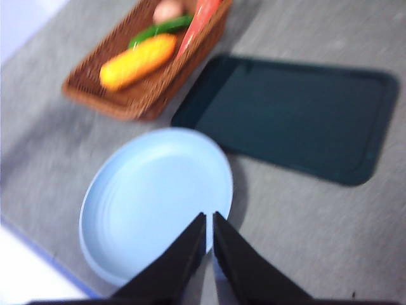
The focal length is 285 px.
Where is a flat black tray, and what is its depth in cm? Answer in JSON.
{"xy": [298, 114], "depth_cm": 35.5}
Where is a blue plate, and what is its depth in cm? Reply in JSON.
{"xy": [155, 198], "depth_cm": 36.9}
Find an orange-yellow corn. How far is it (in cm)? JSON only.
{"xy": [137, 61], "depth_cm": 45.0}
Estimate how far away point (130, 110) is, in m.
0.384
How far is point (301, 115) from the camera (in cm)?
35.2
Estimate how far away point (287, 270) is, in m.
0.275
